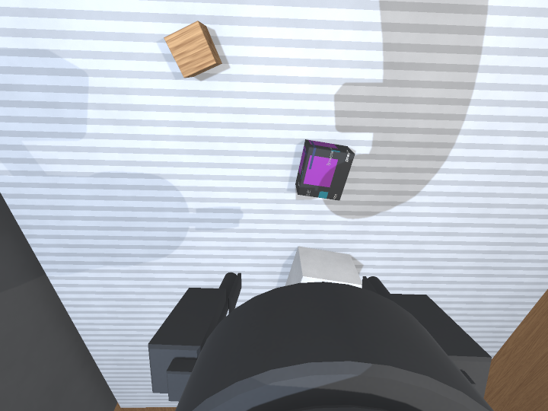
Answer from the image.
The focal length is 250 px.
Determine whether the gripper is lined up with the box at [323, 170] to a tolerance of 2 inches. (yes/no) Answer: no
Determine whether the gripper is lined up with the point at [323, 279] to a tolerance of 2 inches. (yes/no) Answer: no
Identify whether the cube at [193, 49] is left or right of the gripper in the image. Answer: left
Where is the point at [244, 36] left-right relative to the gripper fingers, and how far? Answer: left 5.8 centimeters
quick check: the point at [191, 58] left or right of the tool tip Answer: left
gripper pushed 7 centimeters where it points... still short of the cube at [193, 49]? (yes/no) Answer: yes
